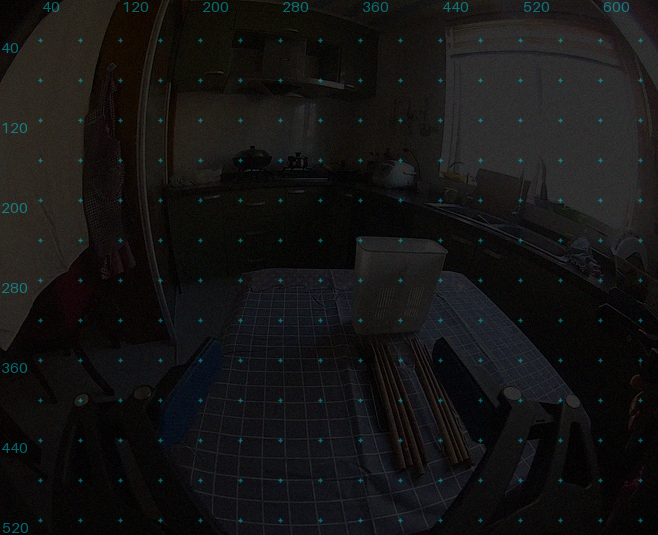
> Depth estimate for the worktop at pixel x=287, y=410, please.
0.9 feet.
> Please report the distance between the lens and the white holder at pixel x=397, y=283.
1.3 feet.
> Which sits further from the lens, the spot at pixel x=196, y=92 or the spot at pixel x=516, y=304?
The spot at pixel x=196, y=92.
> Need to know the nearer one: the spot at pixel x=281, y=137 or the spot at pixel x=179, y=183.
The spot at pixel x=179, y=183.
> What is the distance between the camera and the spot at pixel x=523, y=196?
3.5 feet.
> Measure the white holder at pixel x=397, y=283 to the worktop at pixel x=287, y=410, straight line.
0.8 feet.
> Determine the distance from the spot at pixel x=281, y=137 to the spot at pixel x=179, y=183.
3.4 feet.
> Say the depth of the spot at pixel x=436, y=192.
5.6 feet.
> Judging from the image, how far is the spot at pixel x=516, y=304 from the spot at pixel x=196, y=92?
8.6 feet.
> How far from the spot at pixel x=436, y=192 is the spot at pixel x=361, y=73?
4.3 feet.
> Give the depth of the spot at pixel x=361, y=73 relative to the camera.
5.8 feet.
